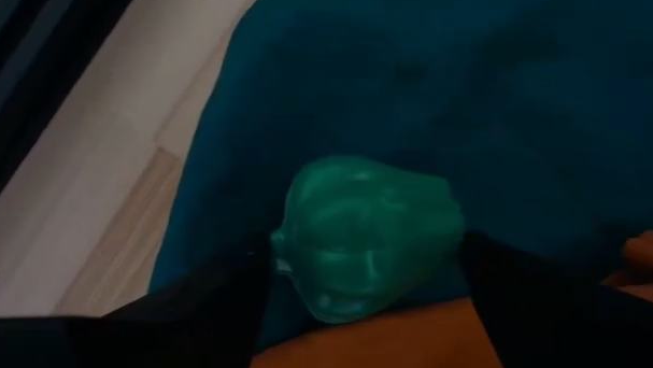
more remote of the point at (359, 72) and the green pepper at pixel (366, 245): The point at (359, 72).
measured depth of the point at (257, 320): 4 in.
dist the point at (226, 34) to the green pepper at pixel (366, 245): 4 in.
